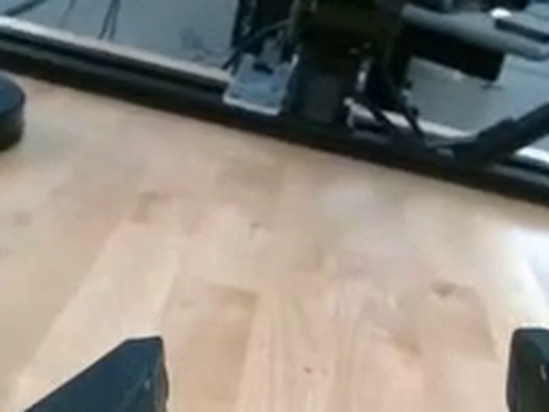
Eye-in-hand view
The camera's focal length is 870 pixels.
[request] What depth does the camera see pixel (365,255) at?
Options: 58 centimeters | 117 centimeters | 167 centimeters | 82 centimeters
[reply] 58 centimeters
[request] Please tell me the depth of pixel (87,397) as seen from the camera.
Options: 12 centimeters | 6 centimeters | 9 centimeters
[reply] 9 centimeters
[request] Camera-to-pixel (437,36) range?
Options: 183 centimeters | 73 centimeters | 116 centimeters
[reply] 116 centimeters
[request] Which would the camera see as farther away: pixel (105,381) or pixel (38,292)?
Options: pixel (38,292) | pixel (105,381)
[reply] pixel (38,292)
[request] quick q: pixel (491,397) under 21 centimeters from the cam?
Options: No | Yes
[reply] No
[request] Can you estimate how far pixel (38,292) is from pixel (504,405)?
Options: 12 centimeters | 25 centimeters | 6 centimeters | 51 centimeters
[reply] 25 centimeters
